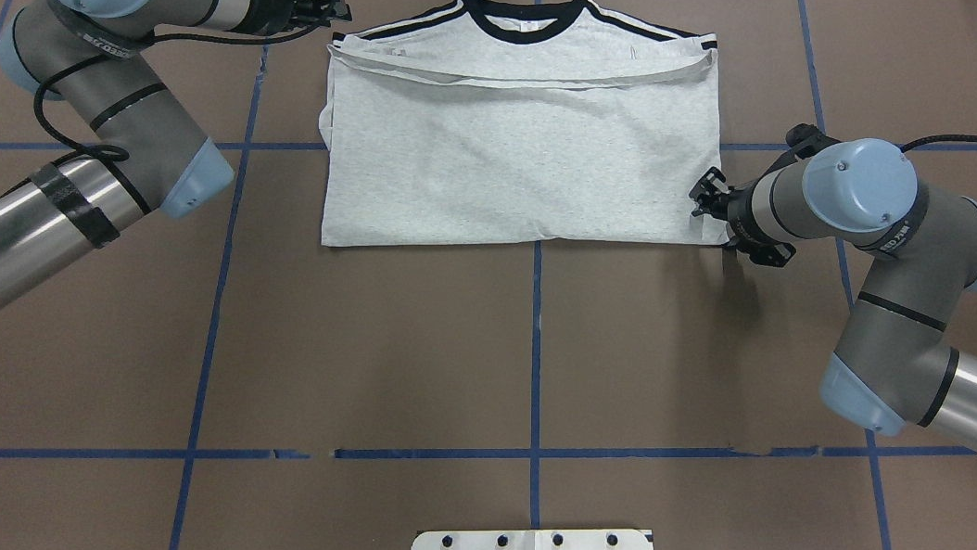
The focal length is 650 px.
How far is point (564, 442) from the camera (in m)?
0.76
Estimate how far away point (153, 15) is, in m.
0.55
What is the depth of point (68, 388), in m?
0.77
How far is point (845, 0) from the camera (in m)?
0.99
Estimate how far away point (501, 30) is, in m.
0.96
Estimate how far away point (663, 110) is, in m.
0.90
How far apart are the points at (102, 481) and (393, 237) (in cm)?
42.4
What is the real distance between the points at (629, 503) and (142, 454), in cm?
56.5
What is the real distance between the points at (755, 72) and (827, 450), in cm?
51.9
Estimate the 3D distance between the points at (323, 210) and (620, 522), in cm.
53.1
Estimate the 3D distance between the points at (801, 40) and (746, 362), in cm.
49.7
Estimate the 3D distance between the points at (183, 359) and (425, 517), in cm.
35.3
